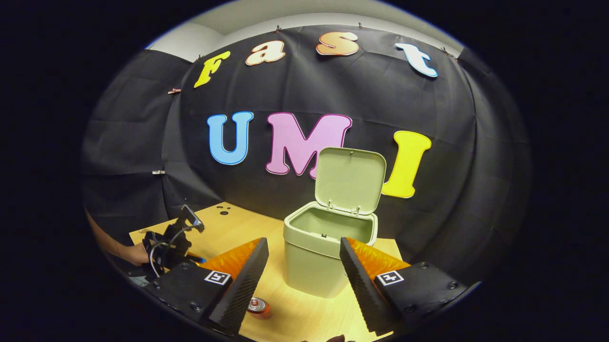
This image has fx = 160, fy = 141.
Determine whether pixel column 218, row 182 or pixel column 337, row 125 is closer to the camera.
pixel column 337, row 125

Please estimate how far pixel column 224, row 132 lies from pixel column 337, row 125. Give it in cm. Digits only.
55.9

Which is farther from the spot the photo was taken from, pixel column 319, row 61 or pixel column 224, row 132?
pixel column 224, row 132

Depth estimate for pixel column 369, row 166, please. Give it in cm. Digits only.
37.3

